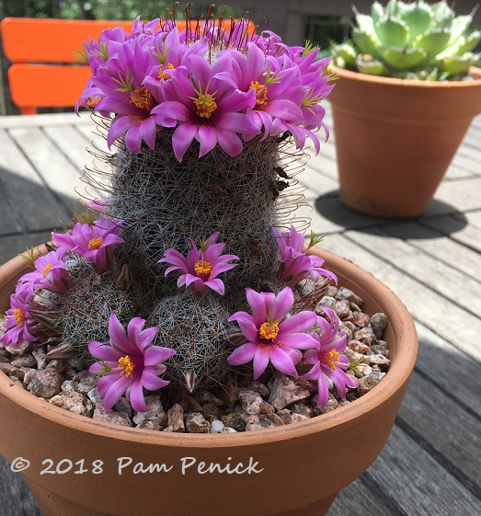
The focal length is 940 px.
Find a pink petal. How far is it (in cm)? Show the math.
Position in the image: (298, 340)
Endpoints: (278, 338), (318, 344)
Size in pixels = √((318 − 278)² + (344 − 338)²) = 40 px
Physical size ≈ 1.4 cm
Depth = focal length × physical size ÷ size in pixels = 940 × 1.4 ÷ 40 = 32.9 cm
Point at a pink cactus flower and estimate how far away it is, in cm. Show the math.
Position in the image: (329, 360)
Endpoints: (326, 404), (327, 308)
Size in pixels = √((327 − 326)² + (404 − 308)²) = 96 px
Physical size ≈ 3.5 cm
Depth = focal length × physical size ÷ size in pixels = 940 × 3.5 ÷ 96 = 34.3 cm
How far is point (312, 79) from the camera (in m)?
0.333
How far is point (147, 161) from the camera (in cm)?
33.2
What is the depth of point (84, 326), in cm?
34.4
